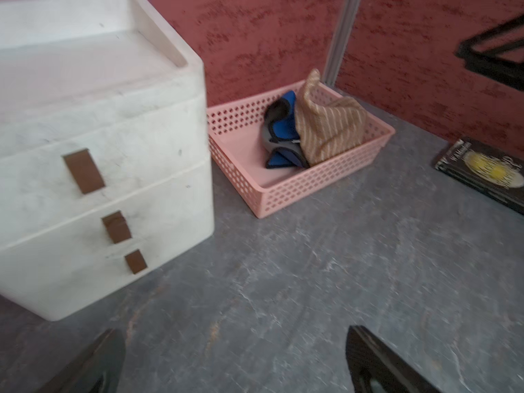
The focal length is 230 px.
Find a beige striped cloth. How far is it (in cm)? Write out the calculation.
Location: (331, 127)
Edges: (295, 126), (353, 99)
Apparent size = √((353 − 295)² + (126 − 99)²) = 64 px
True size ≈ 13.7 cm
Distance = focal length × true size / apparent size = 230 × 13.7 / 64 = 49.2 cm
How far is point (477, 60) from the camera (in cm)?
27.8
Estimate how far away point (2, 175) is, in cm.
17.7
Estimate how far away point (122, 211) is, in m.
0.260
